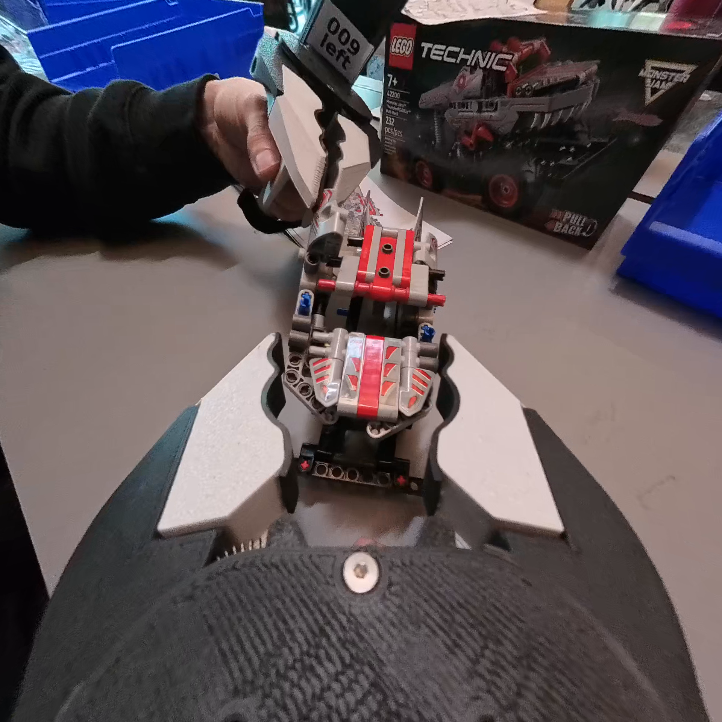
Input: Range to the surface at x=133, y=151?
Output: around 24.8 cm
Input: Between the surface at x=124, y=207 and the surface at x=471, y=436, which is nearer the lens?
Output: the surface at x=471, y=436
Input: How far into the scene is the surface at x=219, y=504, counting from the camera?
Output: around 6.3 cm
